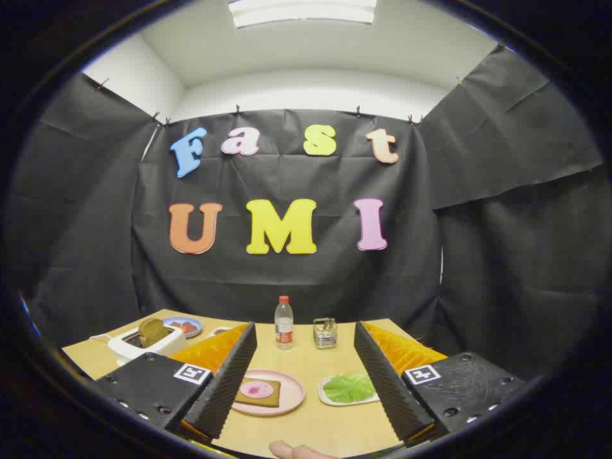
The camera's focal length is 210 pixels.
Give the depth of the blue plate @ (195, 333) relative to the camera. Report lengths in inches. Roughly is fine. Digits only. 24
How far is the spot at pixel (184, 218) from where the picture was taken? Report lengths in inches. Roughly is fine. Digits only. 39
How far away from the viewer does the small metal holder @ (324, 333) sit? Report lengths in inches. Roughly is fine. Digits only. 24
How far from the camera would you say the spot at pixel (373, 210) is? Report lengths in inches. Roughly is fine. Digits only. 42
Is it more than 10 in from the camera to the spot at pixel (471, 302)? yes
